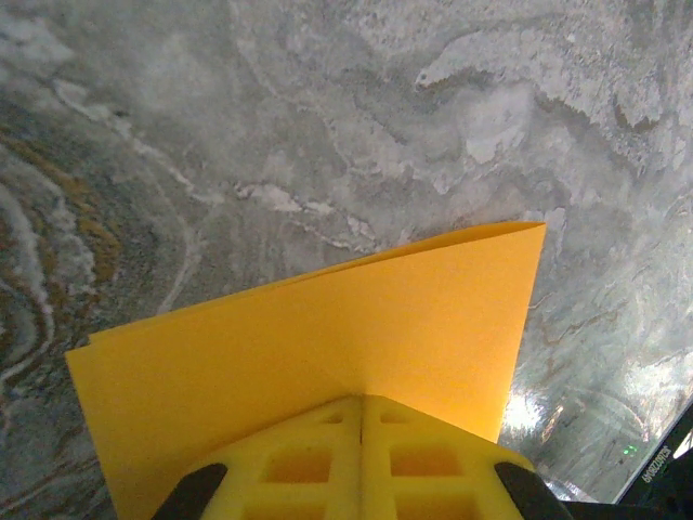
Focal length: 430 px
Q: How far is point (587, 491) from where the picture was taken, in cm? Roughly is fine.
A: About 24 cm.
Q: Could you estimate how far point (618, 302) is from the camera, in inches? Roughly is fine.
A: About 7 in.
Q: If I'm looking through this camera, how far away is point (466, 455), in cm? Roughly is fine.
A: About 7 cm.
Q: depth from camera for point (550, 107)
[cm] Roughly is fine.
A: About 10 cm.
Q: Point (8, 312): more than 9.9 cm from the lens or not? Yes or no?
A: No.
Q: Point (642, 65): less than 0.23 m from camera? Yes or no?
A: Yes.
